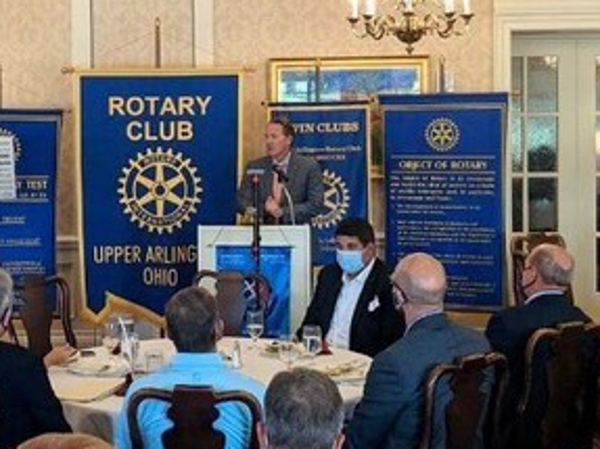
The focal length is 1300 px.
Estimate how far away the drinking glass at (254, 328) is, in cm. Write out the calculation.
Opposite edges: (255, 310), (255, 343)
Real size ≈ 13.1 cm
Size in pixels = 343 - 310 = 33 px
Depth = focal length · real size / size in pixels = 1300 · 13.1 / 33 = 516.1 cm
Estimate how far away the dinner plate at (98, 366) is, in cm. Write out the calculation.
Opposite edges: (67, 366), (128, 368)
Real size ≈ 22.4 cm
Size in pixels = √((128 - 67)² + (368 - 366)²) = 61 px
Depth = focal length · real size / size in pixels = 1300 · 22.4 / 61 = 477.4 cm
